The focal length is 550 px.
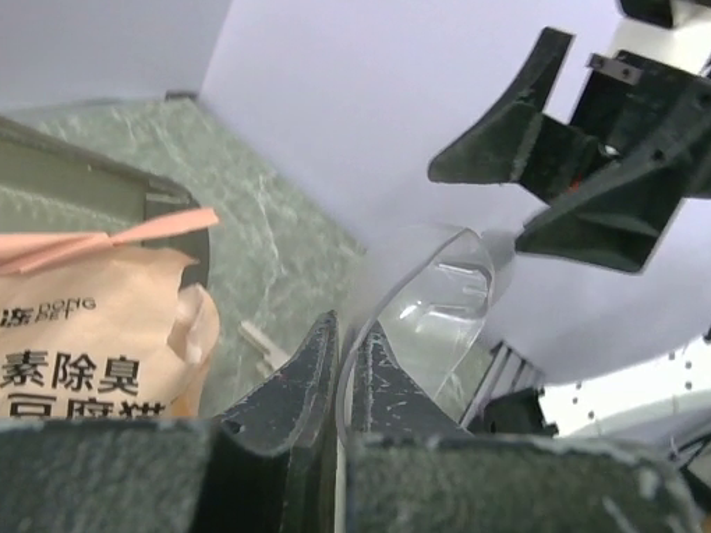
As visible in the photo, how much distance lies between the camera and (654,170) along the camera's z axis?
0.852ft

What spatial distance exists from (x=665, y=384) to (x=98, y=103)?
2.863ft

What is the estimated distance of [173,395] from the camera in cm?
35.6

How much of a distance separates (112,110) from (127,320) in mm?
629

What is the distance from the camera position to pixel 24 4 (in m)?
0.672

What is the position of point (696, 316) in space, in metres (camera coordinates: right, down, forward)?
(0.488, 0.071, 0.757)

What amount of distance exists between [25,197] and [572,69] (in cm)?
70.3

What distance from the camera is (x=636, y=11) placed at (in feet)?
1.002

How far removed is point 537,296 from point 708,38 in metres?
0.609

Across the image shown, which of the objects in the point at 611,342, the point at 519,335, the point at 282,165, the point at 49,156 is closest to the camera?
the point at 49,156

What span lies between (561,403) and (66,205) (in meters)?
0.618

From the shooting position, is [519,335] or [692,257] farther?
[519,335]

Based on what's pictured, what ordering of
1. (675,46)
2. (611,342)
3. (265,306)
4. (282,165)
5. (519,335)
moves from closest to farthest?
(675,46), (265,306), (611,342), (519,335), (282,165)

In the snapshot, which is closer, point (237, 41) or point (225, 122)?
point (237, 41)

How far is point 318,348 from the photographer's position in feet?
0.382

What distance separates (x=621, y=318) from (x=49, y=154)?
80.2cm

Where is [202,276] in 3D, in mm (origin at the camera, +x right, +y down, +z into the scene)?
(-167, 11, 606)

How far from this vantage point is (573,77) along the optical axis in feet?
2.350

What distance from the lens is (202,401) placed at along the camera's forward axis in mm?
582

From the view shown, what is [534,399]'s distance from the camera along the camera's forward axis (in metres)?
0.592

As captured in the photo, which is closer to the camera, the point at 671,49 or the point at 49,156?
the point at 671,49

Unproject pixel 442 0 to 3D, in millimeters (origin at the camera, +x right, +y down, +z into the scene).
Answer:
(123, -375, 761)

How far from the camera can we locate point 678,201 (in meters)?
0.270
